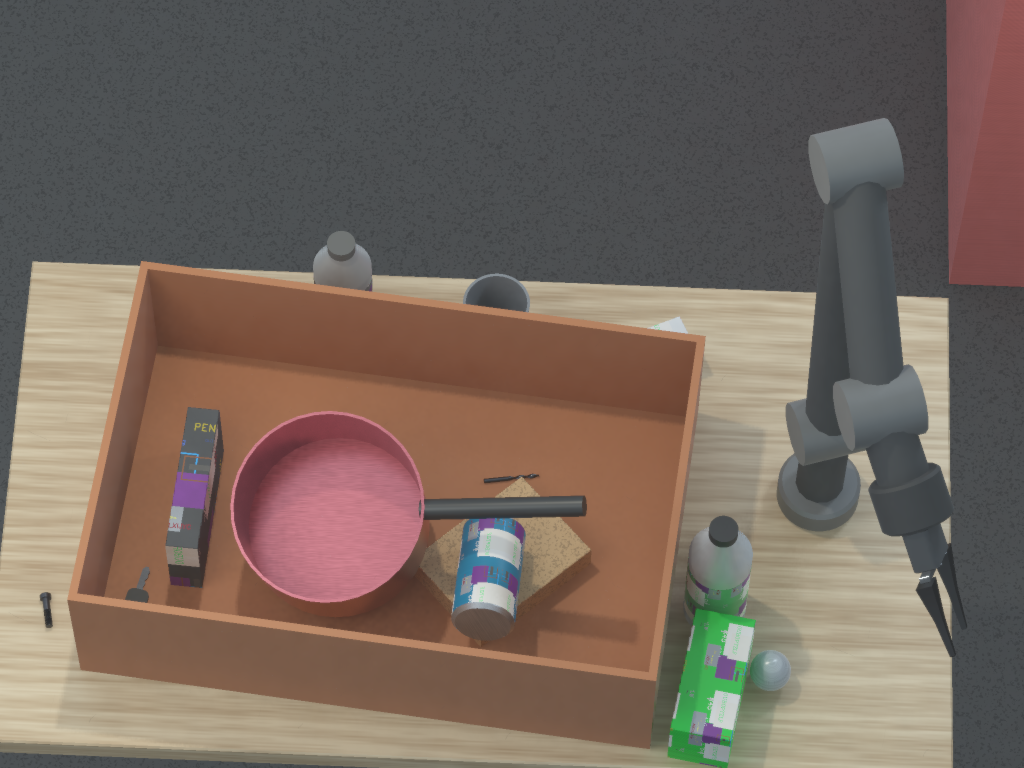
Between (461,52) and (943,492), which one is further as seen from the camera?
(461,52)

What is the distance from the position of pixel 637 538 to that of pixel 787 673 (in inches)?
9.06

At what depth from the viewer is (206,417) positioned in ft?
14.670

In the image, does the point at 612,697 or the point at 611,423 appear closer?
the point at 612,697

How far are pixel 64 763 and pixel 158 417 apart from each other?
0.846m

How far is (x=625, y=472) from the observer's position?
4.551 m

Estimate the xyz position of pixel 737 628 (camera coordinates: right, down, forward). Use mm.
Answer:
(233, 253, 4386)

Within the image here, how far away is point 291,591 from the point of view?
445.7 centimetres

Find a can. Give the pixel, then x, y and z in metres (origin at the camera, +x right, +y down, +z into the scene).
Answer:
[488, 578], at (-0.024, 0.200, 4.364)

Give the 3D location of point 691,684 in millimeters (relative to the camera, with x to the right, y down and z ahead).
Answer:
(184, 308, 4355)

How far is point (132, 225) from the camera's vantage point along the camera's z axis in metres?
5.652

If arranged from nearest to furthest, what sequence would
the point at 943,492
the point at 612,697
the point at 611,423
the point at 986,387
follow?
the point at 943,492, the point at 612,697, the point at 611,423, the point at 986,387

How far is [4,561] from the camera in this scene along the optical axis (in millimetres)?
4497

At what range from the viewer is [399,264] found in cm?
562.7

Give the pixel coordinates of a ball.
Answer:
(770, 670)

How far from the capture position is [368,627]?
14.636 feet

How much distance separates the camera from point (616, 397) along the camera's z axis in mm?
4569

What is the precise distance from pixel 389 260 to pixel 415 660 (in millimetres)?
1410

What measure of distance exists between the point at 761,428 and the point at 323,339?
1.581 feet
